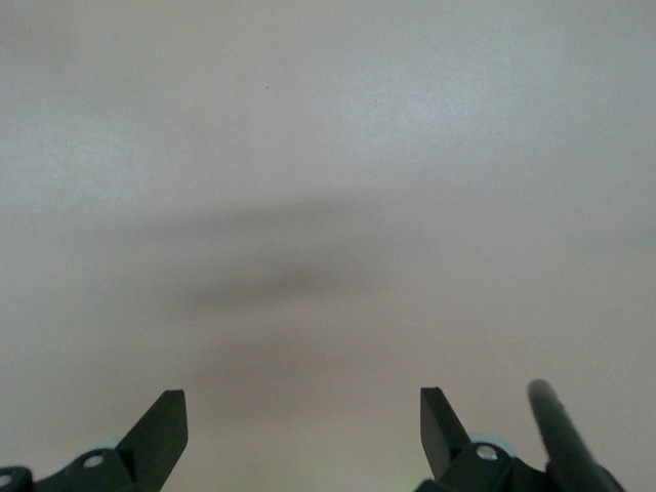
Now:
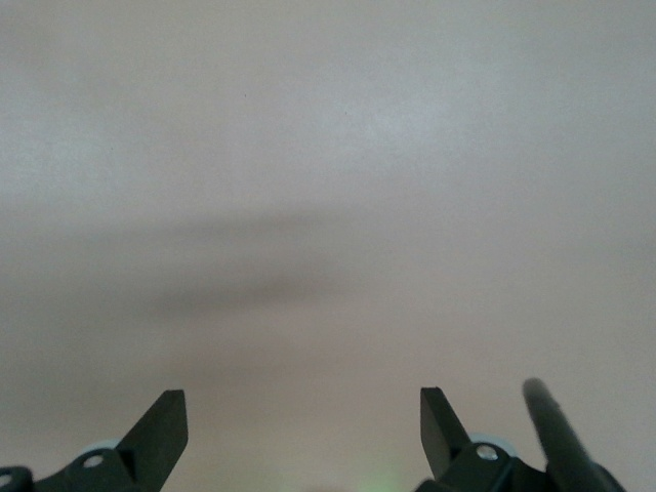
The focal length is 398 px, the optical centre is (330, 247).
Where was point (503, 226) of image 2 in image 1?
[553, 218]
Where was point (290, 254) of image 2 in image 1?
[320, 255]
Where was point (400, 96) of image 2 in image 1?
[435, 80]
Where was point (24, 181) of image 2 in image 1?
[48, 188]
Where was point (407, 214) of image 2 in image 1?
[445, 209]
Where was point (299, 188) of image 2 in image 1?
[328, 184]
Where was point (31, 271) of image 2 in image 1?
[59, 278]
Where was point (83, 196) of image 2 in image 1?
[106, 200]
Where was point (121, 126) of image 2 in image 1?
[141, 127]
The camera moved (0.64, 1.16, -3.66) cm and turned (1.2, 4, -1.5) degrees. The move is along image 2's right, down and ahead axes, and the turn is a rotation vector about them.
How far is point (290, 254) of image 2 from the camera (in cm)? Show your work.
In image 1: (320, 255)
Lens distortion: small
Corrected for the turn = (320, 255) rotated by (-1.2, -4, 1.5) degrees = (292, 263)
Parallax in y = 263 - 254 = 9 px, too small to triangulate
Depth ≈ 58.9 cm
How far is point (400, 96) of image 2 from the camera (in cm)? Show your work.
In image 1: (435, 80)
Lens distortion: small
Corrected for the turn = (435, 80) rotated by (-1.2, -4, 1.5) degrees = (409, 95)
Parallax in x = 409 - 400 = 9 px, too small to triangulate
Depth ≈ 54.4 cm
